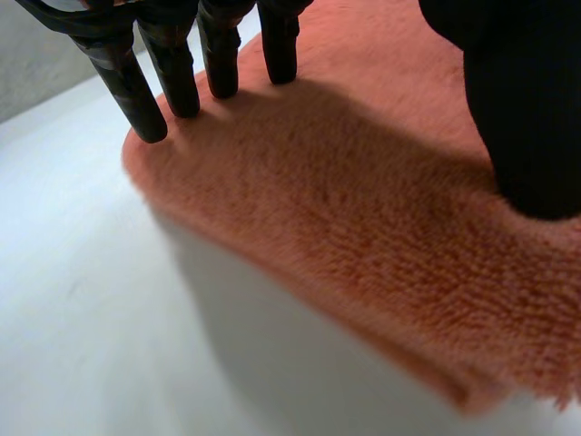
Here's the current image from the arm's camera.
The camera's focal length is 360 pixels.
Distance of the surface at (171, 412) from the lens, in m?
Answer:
Roughly 0.182 m.
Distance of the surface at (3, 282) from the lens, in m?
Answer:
Roughly 0.265 m.
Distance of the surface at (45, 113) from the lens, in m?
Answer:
Roughly 0.479 m.
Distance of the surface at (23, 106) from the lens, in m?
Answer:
Roughly 0.550 m.
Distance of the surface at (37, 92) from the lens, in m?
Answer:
Roughly 0.550 m.
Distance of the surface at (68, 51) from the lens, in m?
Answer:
Roughly 0.547 m.
